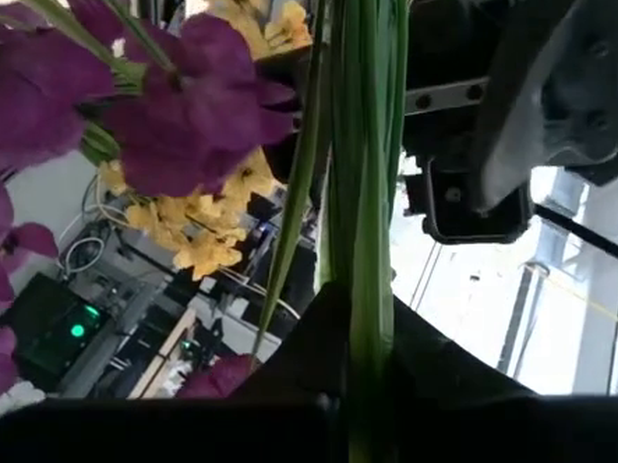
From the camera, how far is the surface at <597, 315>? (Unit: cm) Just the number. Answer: 304.7
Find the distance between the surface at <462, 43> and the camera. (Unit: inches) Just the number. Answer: 6.4
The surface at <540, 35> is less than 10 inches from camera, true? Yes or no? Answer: Yes
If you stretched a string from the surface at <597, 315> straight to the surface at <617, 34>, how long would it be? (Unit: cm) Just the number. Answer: 351.4
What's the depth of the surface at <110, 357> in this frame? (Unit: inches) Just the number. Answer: 105.2
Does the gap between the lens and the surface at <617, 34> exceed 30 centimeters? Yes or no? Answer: No
